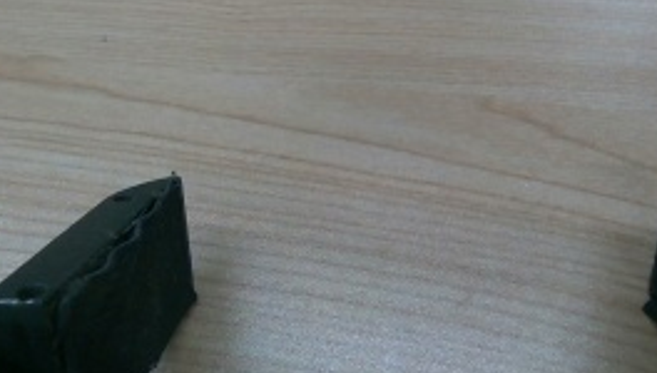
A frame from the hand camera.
estimated depth of the spot at column 367, row 43 ... 0.126 m.
the spot at column 377, row 172 camera distance ... 0.111 m.
farther item, the spot at column 274, row 356 vs the spot at column 70, row 257 ... The spot at column 274, row 356.
the spot at column 493, row 33 observed depth ... 0.125 m.
sensor-to-spot at column 501, row 33 distance ... 0.125 m.
